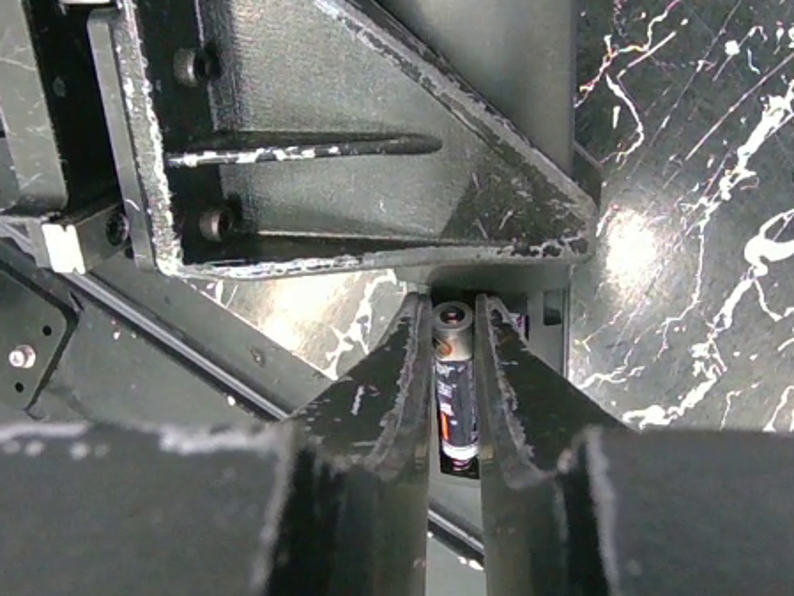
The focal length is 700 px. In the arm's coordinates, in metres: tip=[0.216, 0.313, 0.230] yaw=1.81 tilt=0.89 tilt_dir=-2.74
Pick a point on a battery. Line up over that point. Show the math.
Battery: at (457, 405)
Going straight down, the gripper lands at: (456, 315)
Error right in the image: about -0.001 m
Error up in the image: about -0.021 m
Image right, in the arm's axes = (cos(yaw), sin(yaw)) = (cos(1.81), sin(1.81)) = (-0.237, 0.972)
Image up, in the arm's axes = (-sin(yaw), cos(yaw)) = (-0.972, -0.237)
Move = error right * image right + error up * image up = -0.001 * (-0.237, 0.972) + (-0.021) * (-0.972, -0.237) = (0.021, 0.004) m
Target = tip + move = (0.216, 0.313) + (0.021, 0.004) = (0.237, 0.317) m
Distance to move = sqrt(0.021^2 + 0.004^2) = 0.021 m
Lined up before the move (within 0.02 m)? 0.021 >= 0.02, so no
